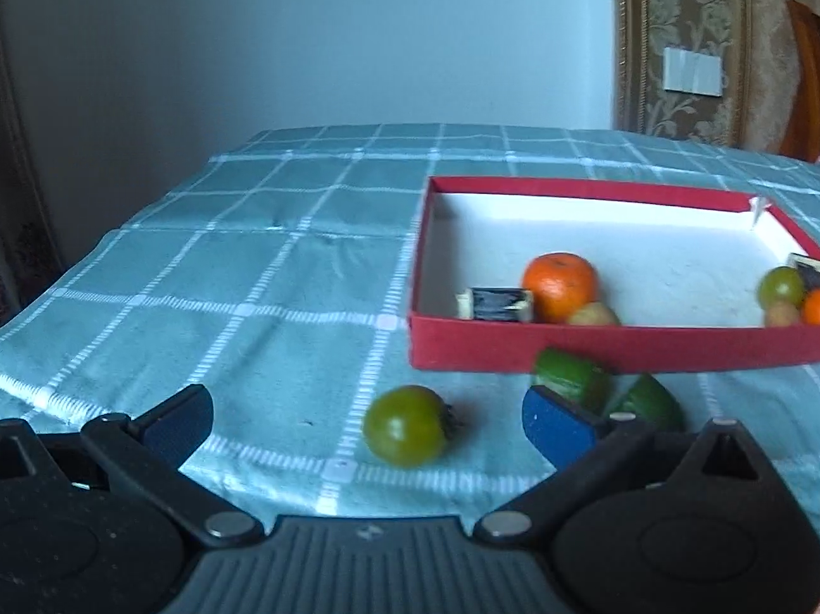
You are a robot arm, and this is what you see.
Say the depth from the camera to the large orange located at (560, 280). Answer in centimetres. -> 23.3 centimetres
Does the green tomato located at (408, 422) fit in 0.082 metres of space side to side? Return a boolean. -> true
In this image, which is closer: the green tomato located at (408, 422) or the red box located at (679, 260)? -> the green tomato
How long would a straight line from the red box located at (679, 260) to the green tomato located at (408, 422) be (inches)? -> 10.2 inches
